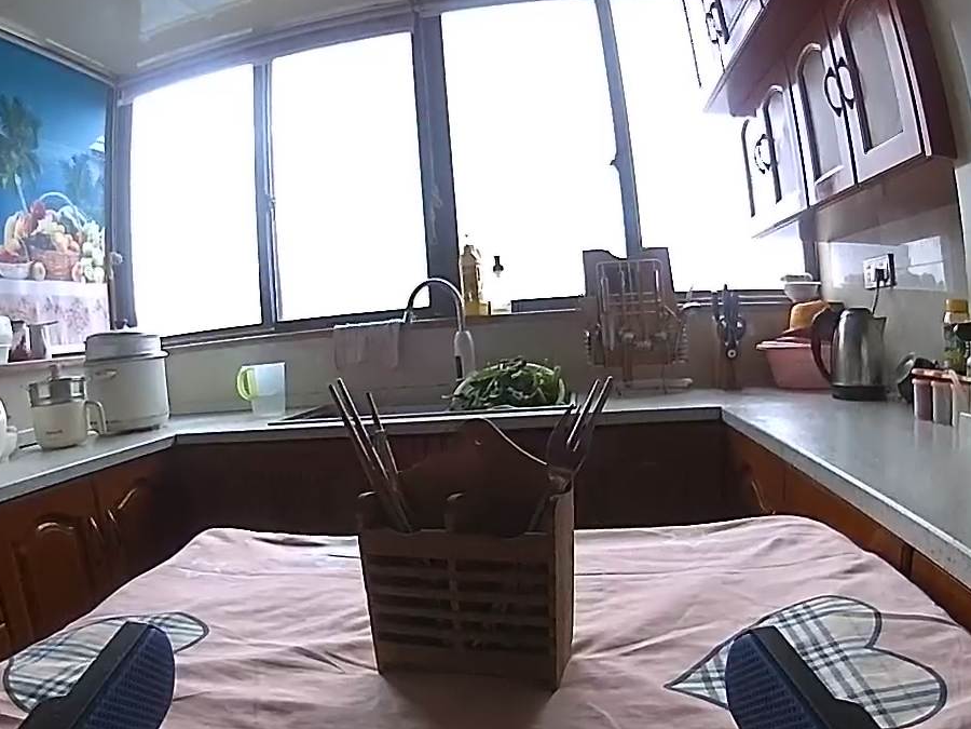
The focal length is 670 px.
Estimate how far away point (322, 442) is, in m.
1.652
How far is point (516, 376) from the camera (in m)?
1.783
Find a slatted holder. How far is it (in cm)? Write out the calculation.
Pixel: (459, 602)
Endpoints: (366, 591), (572, 591)
Apparent span = 572 − 366 = 206 px
Actual span ≈ 15.0 cm
Depth = focal length × actual span ÷ apparent span = 670 × 15.0 ÷ 206 = 48.8 cm
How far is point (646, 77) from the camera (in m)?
2.080
